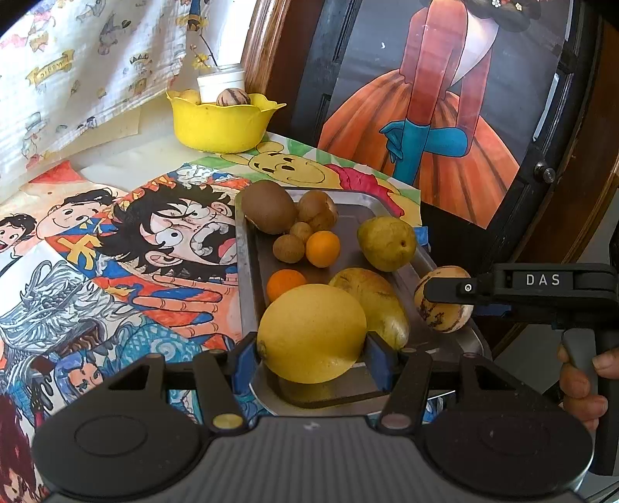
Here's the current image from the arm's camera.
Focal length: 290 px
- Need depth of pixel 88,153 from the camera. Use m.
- about 0.322 m
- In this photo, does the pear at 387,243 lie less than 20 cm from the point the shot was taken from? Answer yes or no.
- no
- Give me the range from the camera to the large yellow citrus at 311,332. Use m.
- about 0.132 m
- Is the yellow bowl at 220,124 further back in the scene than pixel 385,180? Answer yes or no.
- no
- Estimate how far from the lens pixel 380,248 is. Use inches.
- about 10.2 in
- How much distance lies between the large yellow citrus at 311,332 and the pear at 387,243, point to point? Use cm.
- about 15.2 cm
